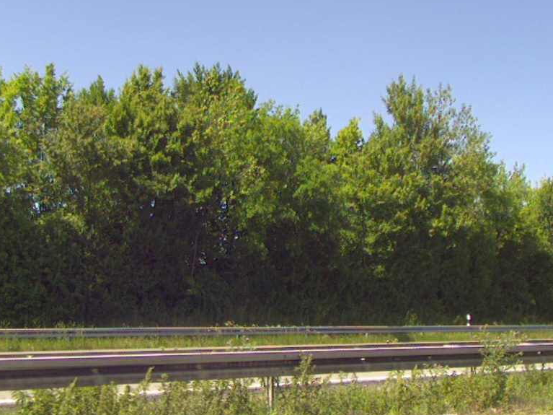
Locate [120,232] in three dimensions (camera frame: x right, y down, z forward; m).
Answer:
(-7.50, 1.09, 33.42)

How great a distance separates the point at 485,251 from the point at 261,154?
1793 cm

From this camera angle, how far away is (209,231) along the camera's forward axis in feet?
128

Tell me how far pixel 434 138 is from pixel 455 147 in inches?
51.6

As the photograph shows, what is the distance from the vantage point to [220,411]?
330 inches

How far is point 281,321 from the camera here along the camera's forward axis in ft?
106

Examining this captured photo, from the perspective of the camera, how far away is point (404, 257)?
4444 centimetres

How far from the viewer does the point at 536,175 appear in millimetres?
68244

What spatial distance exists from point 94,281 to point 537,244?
102 feet

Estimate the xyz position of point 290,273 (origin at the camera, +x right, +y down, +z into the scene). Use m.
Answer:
(0.66, 3.42, 38.93)

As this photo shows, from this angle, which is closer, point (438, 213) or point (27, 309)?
point (27, 309)

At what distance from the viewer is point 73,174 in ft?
97.7

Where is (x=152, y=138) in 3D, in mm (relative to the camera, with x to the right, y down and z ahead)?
(-5664, -3036, 32303)

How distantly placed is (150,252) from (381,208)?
53.9 ft

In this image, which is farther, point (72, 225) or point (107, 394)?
point (72, 225)

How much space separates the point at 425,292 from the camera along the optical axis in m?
46.5

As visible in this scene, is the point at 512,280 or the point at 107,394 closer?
the point at 107,394

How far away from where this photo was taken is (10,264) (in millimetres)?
28474

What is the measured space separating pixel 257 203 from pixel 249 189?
5.09ft

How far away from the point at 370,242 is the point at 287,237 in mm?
6314

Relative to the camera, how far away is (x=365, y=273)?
140 ft

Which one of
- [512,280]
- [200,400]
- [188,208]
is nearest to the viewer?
[200,400]

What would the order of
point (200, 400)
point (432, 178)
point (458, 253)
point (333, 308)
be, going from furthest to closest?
point (458, 253) > point (432, 178) > point (333, 308) > point (200, 400)
